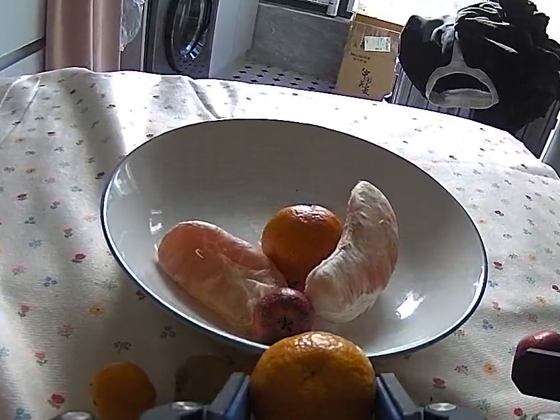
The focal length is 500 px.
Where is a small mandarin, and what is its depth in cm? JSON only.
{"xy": [302, 239], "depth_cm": 24.1}
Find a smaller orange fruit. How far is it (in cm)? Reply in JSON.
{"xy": [123, 391], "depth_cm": 17.8}
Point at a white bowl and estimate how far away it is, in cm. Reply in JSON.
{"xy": [160, 168], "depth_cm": 28.2}
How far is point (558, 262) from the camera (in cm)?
34.4
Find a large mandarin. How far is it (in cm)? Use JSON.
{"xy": [312, 391], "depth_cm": 12.4}
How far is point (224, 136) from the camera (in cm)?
31.7
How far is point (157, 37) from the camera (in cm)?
151.8
